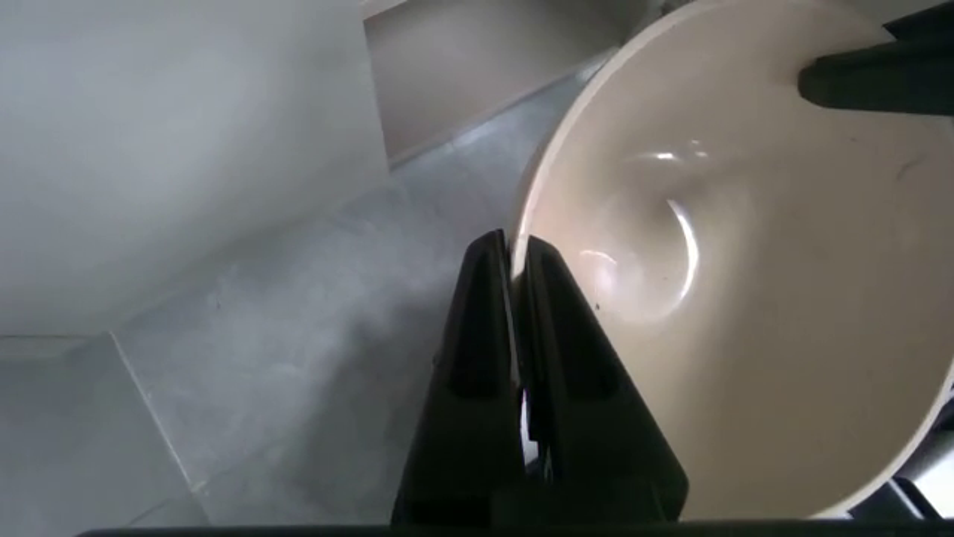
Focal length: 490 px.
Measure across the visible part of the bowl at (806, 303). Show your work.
Physical size ≈ 14.1 cm
Endpoints: (623, 46), (911, 451)
Size in the image = √((911 − 623)² + (451 − 46)²) = 497 px
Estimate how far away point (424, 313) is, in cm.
73.1
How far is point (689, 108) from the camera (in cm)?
15.9
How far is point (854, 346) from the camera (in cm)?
16.3
